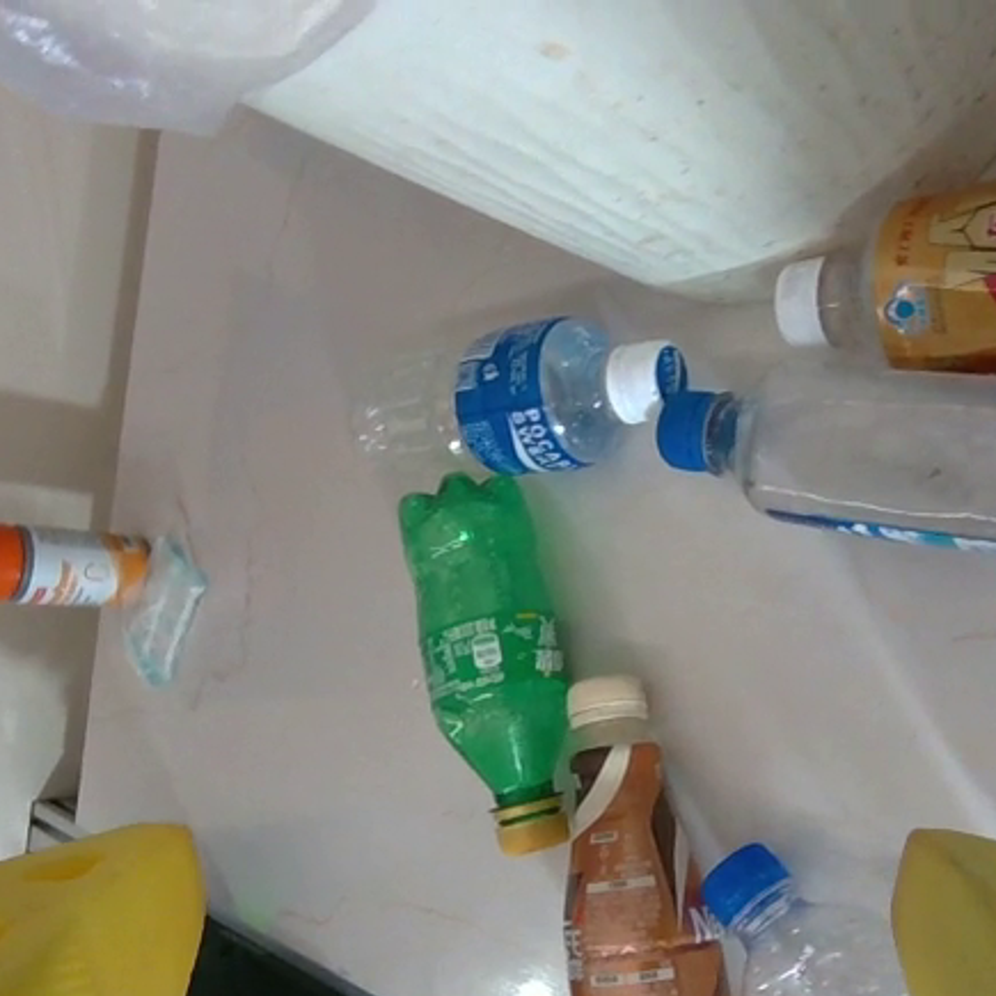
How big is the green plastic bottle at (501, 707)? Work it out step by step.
Actual size ≈ 16.0 cm
Edges: (461, 475), (526, 852)
Apparent size = √((526 − 461)² + (852 − 475)²) = 383 px
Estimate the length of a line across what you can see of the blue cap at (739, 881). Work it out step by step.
Actual size ≈ 2.9 cm
Edges: (707, 906), (773, 857)
Apparent size = √((773 − 707)² + (906 − 857)²) = 82 px
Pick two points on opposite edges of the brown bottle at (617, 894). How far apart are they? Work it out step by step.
Actual size ≈ 4.9 cm
Edges: (565, 902), (699, 884)
Apparent size = √((699 − 565)² + (902 − 884)²) = 135 px
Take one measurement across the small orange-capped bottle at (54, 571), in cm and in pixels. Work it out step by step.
Actual size ≈ 5.1 cm
Edges: (52, 604), (59, 528)
Apparent size = √((59 − 52)² + (604 − 528)²) = 76 px
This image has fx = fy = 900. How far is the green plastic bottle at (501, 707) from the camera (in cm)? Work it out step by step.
Depth = focal length × actual size ÷ apparent size = 900 × 16.0 ÷ 383 = 37.6 cm
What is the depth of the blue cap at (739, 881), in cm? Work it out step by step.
Depth = focal length × actual size ÷ apparent size = 900 × 2.9 ÷ 82 = 31.8 cm
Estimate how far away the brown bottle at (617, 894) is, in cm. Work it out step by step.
Depth = focal length × actual size ÷ apparent size = 900 × 4.9 ÷ 135 = 32.7 cm
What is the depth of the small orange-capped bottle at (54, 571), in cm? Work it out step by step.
Depth = focal length × actual size ÷ apparent size = 900 × 5.1 ÷ 76 = 60.4 cm
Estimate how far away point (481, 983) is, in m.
0.42
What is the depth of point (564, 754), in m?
0.37
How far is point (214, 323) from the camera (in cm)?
63.3
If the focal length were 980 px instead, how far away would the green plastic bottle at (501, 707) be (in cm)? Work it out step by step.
Depth = focal length × actual size ÷ apparent size = 980 × 16.0 ÷ 383 = 40.9 cm
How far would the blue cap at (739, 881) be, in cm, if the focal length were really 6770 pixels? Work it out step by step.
Depth = focal length × actual size ÷ apparent size = 6770 × 2.9 ÷ 82 = 239.4 cm
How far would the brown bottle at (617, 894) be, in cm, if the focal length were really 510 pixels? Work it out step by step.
Depth = focal length × actual size ÷ apparent size = 510 × 4.9 ÷ 135 = 18.5 cm
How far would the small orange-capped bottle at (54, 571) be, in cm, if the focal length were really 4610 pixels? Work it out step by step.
Depth = focal length × actual size ÷ apparent size = 4610 × 5.1 ÷ 76 = 309.4 cm
